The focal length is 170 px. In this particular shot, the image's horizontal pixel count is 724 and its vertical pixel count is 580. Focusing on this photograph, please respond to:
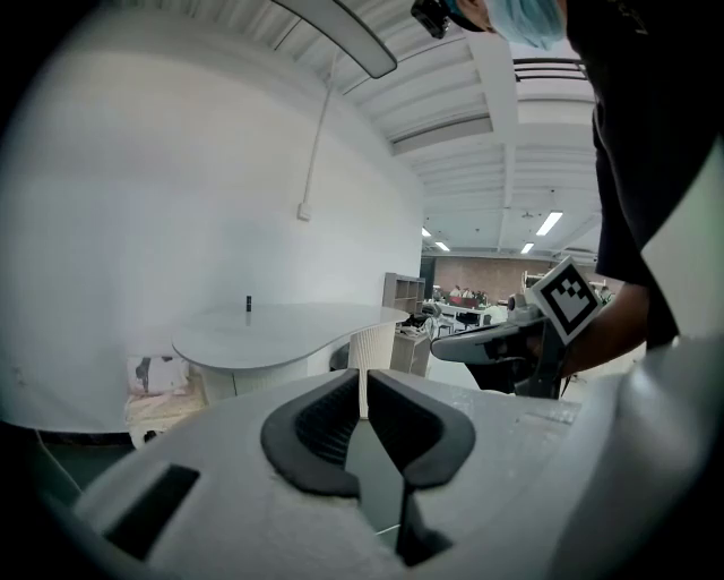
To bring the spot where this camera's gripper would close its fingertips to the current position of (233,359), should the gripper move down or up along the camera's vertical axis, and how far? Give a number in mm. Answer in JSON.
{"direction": "down", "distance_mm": 108}

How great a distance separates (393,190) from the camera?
1.783 m

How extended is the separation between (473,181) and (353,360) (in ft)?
10.070

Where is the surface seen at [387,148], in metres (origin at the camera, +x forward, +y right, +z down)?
(1.626, 0.281, -1.586)

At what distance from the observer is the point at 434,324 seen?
1.934 metres

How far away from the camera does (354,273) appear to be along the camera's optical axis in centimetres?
142.3

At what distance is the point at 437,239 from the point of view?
5.221m

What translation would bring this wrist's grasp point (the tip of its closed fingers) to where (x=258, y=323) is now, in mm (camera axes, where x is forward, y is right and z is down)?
(460, -396, 81)

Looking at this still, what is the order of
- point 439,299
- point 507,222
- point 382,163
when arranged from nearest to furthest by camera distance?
point 382,163 → point 507,222 → point 439,299

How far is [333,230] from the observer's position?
119.6 centimetres

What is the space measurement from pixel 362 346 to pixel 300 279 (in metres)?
0.569

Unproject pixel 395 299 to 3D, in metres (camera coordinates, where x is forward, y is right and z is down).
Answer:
(1.824, 0.353, 0.132)

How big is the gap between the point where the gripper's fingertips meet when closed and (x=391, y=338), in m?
1.007

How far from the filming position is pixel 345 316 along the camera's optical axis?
836mm

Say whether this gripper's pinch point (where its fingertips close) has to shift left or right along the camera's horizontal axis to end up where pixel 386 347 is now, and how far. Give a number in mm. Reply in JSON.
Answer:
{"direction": "right", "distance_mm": 140}

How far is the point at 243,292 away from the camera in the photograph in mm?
775

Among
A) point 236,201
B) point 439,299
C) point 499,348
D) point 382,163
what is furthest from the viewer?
point 439,299

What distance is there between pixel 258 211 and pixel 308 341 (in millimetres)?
750

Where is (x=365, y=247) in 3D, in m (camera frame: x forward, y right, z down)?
(1.507, 0.028, -0.360)

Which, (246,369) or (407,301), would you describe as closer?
(246,369)

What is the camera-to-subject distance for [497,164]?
5.389 ft

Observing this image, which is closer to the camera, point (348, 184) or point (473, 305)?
point (348, 184)

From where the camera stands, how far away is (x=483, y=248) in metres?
5.301

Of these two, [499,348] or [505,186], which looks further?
[505,186]

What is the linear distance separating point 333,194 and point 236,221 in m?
0.702

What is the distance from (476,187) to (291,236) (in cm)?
304.3

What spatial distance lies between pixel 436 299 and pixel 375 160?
4.114 metres
